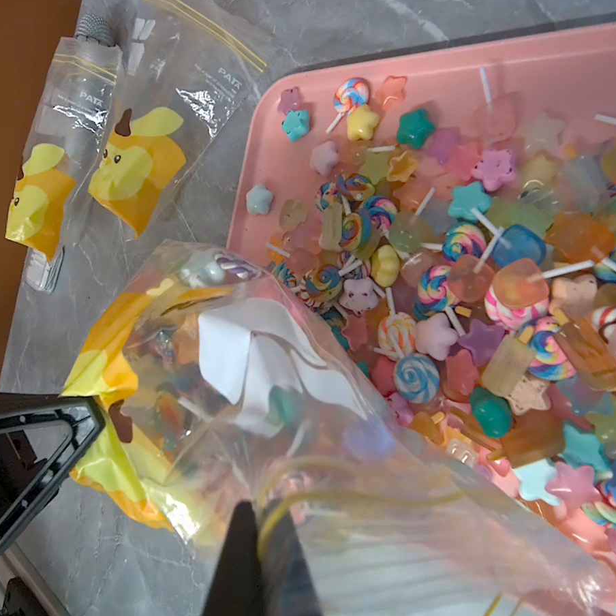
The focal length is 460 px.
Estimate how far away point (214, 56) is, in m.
0.403
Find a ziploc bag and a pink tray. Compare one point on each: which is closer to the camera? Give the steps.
Ziploc bag: pixel (196, 54), depth ≈ 40.6 cm
Pink tray: pixel (591, 82), depth ≈ 24.0 cm
Compare the depths: 24.0 < 40.6
Closer: pink tray
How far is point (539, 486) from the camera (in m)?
0.216
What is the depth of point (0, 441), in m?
0.213
